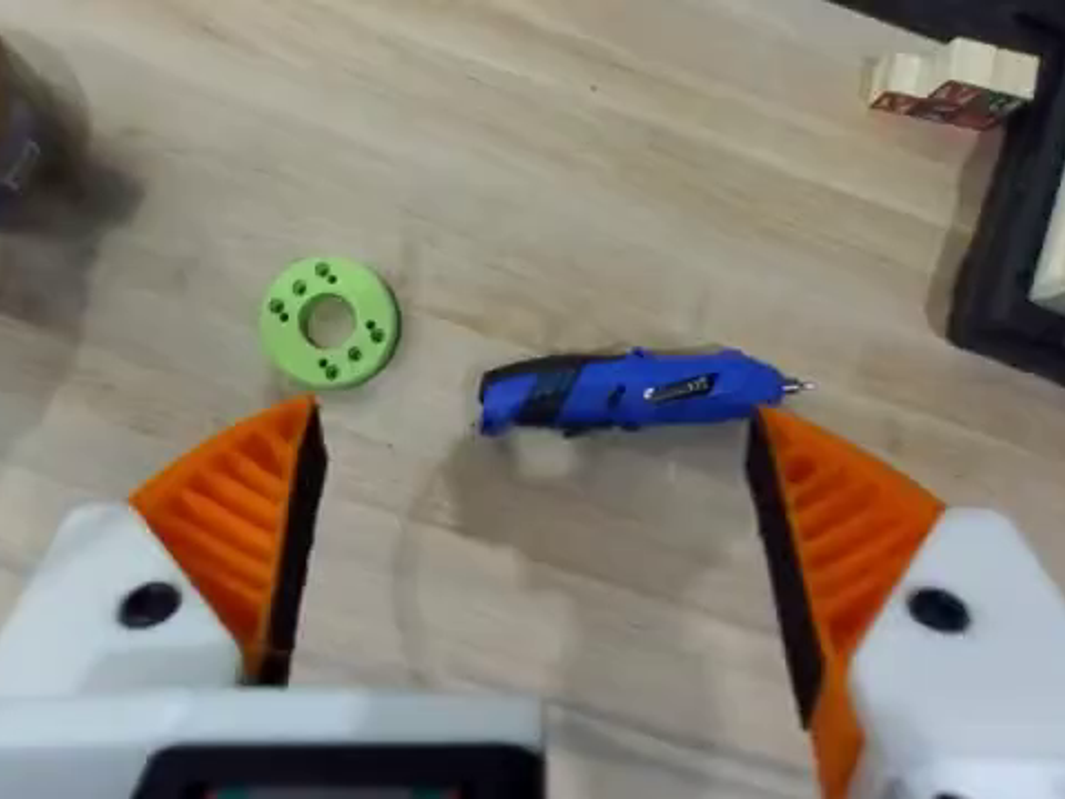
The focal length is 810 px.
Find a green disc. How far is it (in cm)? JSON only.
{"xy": [325, 367], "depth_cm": 54.4}
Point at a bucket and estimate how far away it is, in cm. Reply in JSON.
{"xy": [23, 145], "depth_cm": 49.8}
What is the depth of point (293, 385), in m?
0.551
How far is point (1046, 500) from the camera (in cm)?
58.0
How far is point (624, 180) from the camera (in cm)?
57.5
